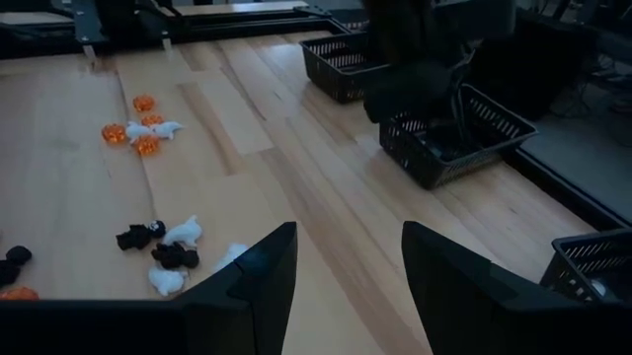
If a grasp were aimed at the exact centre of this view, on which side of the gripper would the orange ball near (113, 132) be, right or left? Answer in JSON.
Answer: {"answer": "left"}
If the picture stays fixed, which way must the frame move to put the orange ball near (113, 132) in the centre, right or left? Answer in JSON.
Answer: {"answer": "left"}
